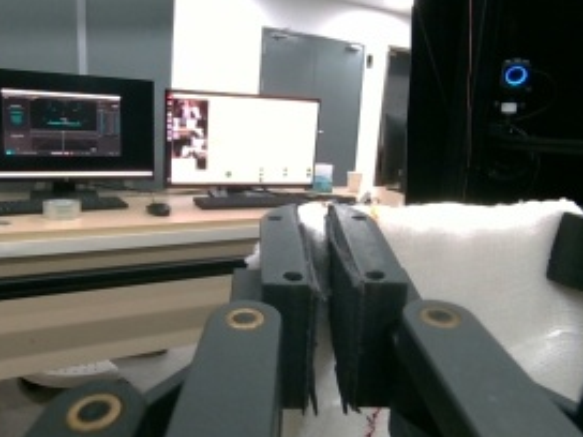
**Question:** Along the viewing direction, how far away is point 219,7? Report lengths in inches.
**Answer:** 176.8 inches

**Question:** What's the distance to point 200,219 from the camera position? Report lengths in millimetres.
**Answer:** 1428 millimetres

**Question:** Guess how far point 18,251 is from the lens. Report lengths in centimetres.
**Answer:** 112.5 centimetres

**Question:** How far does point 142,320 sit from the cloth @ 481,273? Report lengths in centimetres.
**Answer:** 138.3 centimetres

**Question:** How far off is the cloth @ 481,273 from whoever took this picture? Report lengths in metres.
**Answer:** 0.147 metres

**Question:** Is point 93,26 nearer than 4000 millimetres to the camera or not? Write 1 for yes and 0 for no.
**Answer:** 1

